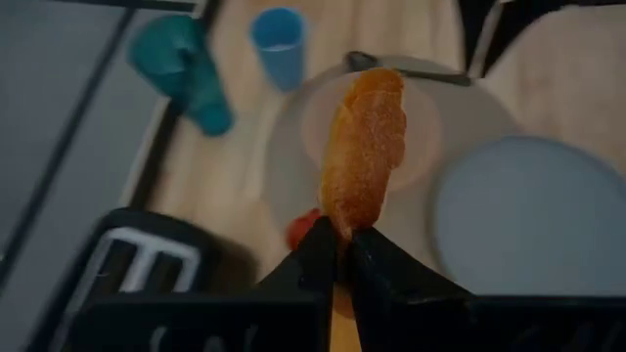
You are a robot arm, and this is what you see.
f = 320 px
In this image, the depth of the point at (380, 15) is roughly 55.6 centimetres.
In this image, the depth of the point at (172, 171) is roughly 46.6 centimetres.
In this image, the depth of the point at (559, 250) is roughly 38.8 centimetres.
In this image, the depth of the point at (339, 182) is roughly 9.9 centimetres.
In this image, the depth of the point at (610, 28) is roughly 51.7 centimetres.
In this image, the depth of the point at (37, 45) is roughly 157.3 centimetres.
